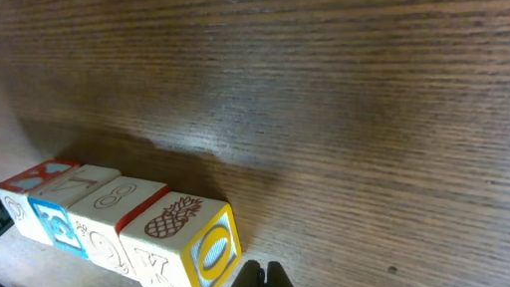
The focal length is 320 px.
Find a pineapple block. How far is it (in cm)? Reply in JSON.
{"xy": [180, 240], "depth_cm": 10.8}
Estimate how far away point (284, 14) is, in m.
0.09
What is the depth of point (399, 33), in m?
0.07
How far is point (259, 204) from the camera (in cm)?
12.2
